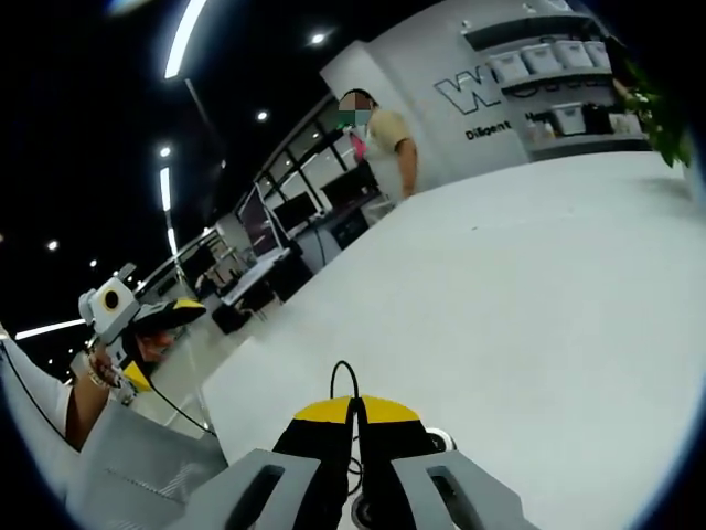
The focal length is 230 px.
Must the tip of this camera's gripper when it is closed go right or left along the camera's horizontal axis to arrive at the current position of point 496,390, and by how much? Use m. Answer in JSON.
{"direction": "right", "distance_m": 0.119}

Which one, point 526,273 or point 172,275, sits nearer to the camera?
point 526,273

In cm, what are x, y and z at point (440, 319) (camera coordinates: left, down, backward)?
(-10.8, 4.9, -28.4)

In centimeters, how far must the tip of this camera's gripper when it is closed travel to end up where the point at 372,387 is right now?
13.5

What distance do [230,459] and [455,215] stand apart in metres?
0.71

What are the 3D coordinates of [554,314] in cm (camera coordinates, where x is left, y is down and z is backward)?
(-21.1, 3.5, -18.3)

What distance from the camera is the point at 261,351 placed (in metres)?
0.46

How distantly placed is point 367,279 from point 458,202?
42.0 centimetres

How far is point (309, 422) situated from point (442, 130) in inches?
101.03

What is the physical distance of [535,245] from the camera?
29.0 centimetres

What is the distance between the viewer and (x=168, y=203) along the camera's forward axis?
280.8cm

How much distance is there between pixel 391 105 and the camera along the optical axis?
1.90 metres

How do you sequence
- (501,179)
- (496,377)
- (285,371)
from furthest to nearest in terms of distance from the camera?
(501,179) > (285,371) > (496,377)

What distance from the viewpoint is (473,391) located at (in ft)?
0.58

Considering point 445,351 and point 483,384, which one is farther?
point 445,351

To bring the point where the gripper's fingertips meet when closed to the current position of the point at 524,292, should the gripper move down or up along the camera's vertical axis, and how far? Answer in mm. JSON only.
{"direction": "up", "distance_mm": 49}

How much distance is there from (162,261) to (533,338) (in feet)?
18.40

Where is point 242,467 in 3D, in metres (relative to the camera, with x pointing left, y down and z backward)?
(0.032, 0.052, -0.044)

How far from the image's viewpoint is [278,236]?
0.69 meters

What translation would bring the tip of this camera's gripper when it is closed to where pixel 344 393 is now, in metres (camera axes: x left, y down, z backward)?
(0.018, 0.071, -0.130)

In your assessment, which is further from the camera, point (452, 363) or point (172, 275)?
point (172, 275)

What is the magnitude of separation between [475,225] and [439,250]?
0.11 metres

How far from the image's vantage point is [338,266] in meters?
0.69

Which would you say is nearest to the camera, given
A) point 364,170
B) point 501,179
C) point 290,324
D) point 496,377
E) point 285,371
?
point 496,377

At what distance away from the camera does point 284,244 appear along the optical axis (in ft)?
2.34

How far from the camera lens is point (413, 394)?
21.0cm

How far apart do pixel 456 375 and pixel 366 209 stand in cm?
212.8
